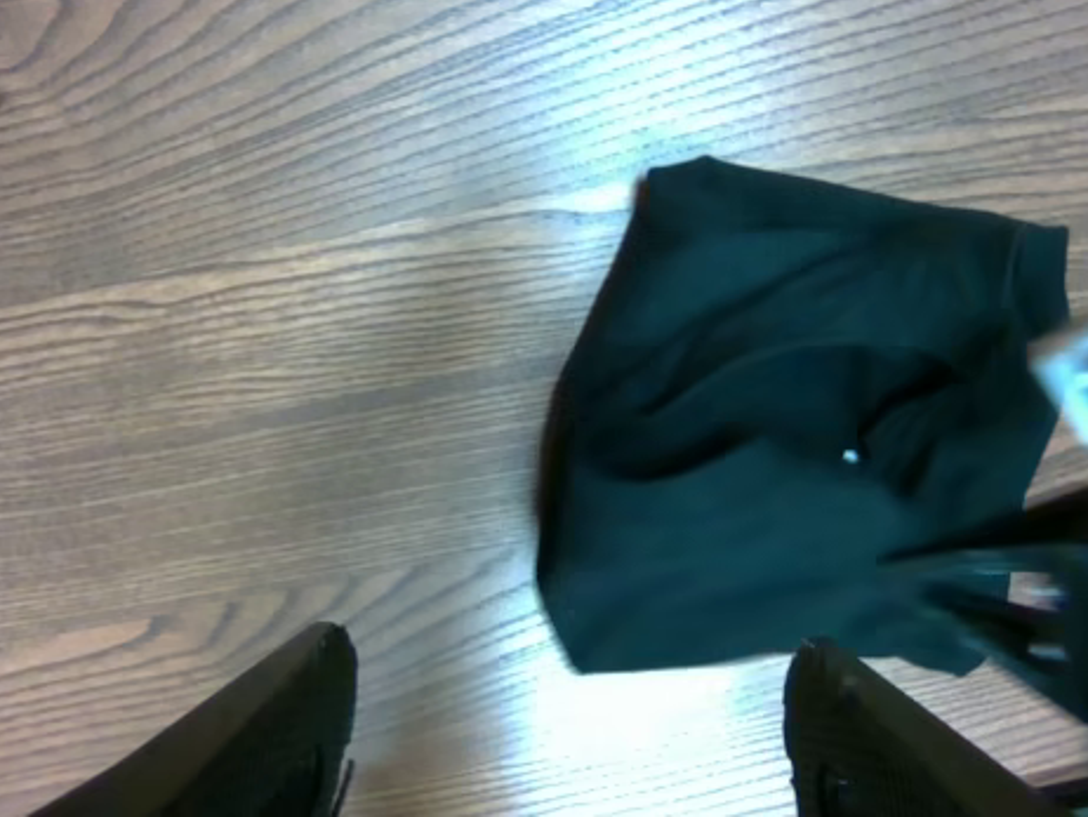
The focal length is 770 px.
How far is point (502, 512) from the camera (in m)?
0.379
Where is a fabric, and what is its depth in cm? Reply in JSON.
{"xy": [801, 415], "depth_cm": 37.1}
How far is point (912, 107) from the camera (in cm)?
35.1
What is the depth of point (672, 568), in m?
0.376
